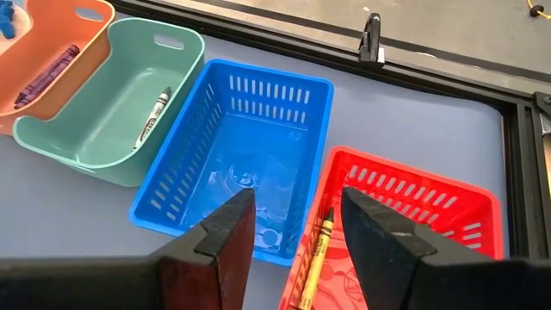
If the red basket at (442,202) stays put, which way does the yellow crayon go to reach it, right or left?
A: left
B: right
B
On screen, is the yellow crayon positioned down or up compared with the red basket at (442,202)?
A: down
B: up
A
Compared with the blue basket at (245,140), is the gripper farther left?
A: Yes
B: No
B
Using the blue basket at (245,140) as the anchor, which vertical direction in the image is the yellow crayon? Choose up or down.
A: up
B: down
B
